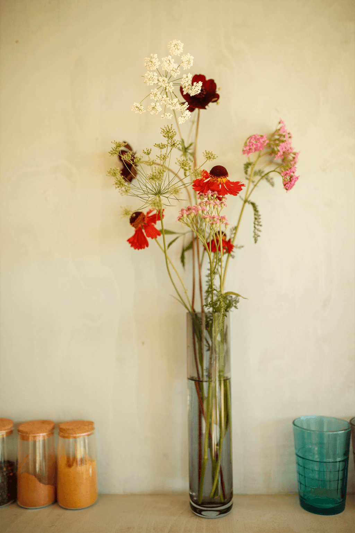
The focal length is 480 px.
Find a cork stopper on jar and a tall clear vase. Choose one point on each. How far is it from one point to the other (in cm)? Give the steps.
Cork stopper on jar: pixel (35, 429), depth ≈ 58.7 cm
Tall clear vase: pixel (209, 413), depth ≈ 55.1 cm
Gap across the image ≈ 21.3 cm
Depth gap = 58.7 − 55.1 = 3.6 cm
Distance = √(gap across the image² + depth gap²) = √(21.3² + 3.6²) = 21.6 cm
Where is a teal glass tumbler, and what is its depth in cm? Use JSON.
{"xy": [321, 463], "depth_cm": 55.8}
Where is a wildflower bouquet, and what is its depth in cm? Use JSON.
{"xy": [204, 244], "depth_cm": 53.1}
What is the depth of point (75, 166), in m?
0.637
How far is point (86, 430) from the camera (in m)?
0.583
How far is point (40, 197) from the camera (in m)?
0.642
